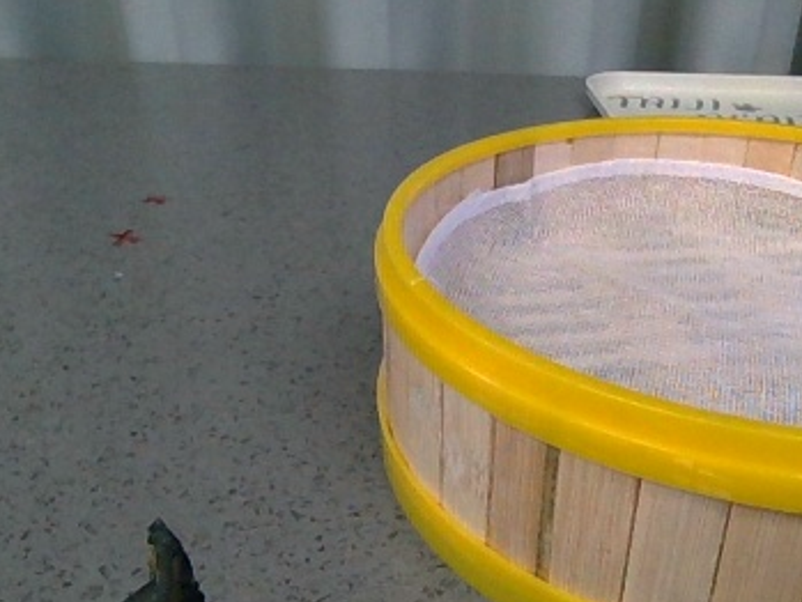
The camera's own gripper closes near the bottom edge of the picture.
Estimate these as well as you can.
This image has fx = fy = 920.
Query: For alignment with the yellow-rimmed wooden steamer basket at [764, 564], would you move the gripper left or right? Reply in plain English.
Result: Compared with the jaws, the yellow-rimmed wooden steamer basket at [764, 564] is off to the right.
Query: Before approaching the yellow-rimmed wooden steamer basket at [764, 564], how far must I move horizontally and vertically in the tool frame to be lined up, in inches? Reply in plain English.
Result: Aligning the claw with the yellow-rimmed wooden steamer basket at [764, 564] in the gripper's own frame takes 1.7 in right and 1.8 in down.
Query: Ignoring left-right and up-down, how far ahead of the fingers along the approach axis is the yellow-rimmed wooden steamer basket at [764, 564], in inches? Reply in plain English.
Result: For the fingertips to be even with the yellow-rimmed wooden steamer basket at [764, 564], the arm must advance 2.4 in.
